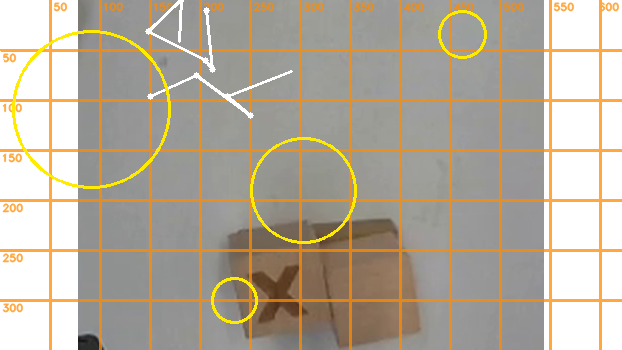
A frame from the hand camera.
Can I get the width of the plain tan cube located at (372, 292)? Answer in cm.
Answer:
2.8 cm.
